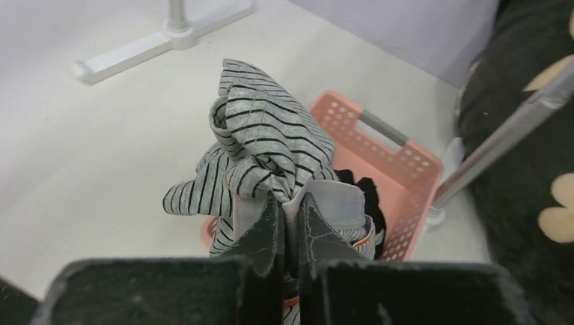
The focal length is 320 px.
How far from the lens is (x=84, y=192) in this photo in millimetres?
416

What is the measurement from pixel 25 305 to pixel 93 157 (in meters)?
0.185

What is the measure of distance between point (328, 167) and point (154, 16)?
1.970 ft

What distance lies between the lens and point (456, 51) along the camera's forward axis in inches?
25.78

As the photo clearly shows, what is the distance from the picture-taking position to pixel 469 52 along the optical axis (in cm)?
64.4

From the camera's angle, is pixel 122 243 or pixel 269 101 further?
pixel 122 243

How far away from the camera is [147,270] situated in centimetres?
3.4

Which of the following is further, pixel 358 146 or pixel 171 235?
pixel 358 146

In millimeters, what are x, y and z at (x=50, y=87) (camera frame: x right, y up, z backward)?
(-348, 110, -483)

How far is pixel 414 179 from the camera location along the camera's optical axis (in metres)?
0.499

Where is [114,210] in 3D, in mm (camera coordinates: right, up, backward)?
(-216, -60, -412)

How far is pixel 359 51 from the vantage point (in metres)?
0.698

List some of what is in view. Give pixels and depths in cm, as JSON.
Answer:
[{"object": "pink basket", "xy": [400, 156], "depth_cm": 49.0}]

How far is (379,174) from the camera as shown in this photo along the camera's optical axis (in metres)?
0.526

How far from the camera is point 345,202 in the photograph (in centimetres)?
15.7

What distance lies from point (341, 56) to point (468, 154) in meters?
0.315

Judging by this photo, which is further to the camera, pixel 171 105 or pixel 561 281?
pixel 171 105

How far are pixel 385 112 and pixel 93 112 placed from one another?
1.616ft
